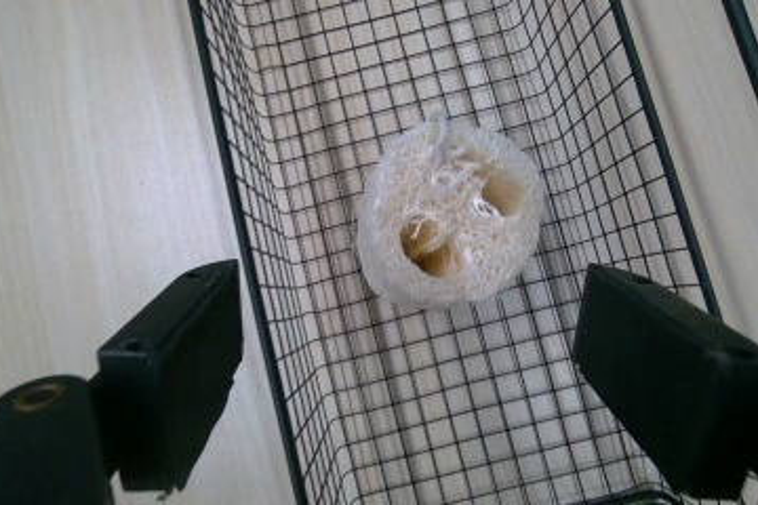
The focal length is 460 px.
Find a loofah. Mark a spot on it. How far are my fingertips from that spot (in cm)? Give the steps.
Where the fingertips would meet: pixel (399, 287), depth ≈ 11.2 cm
Loofah: pixel (451, 205), depth ≈ 15.1 cm
Ahead = object depth − fingertip depth = 15.1 − 11.2 = 3.9 cm
Right of the fingertips ≈ 2.0 cm
Down from the fingertips ≈ -2.4 cm
Straight-line distance = √(ahead² + right² + down²) = √(3.9² + 2.0² + (-2.4)²) = 5.0 cm
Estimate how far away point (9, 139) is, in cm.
24.6
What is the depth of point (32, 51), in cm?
25.1
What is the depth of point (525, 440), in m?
0.221
